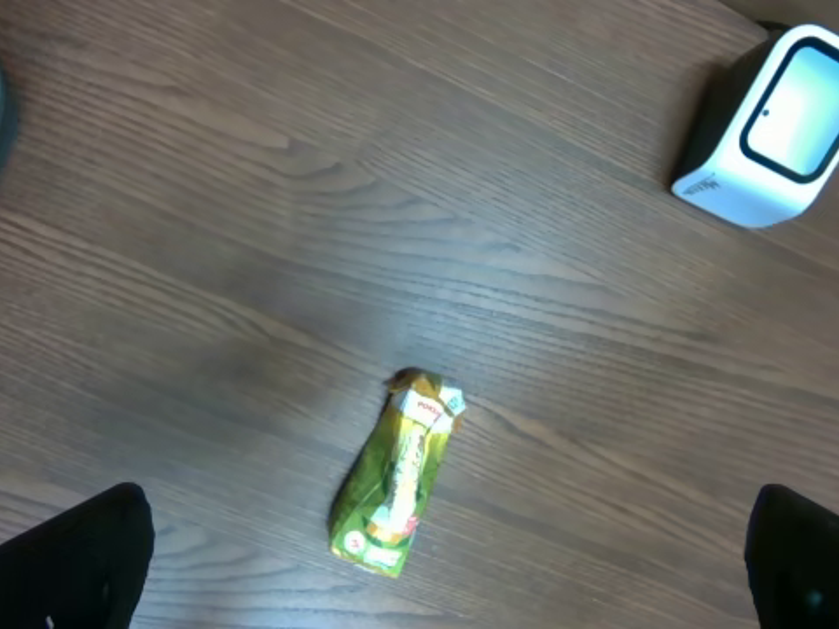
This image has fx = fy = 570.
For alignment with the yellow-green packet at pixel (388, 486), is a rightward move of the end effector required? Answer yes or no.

No

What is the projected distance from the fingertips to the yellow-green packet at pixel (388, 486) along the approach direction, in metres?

0.220 metres

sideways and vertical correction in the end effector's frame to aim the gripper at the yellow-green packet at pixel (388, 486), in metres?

Left 0.035 metres, then down 0.197 metres

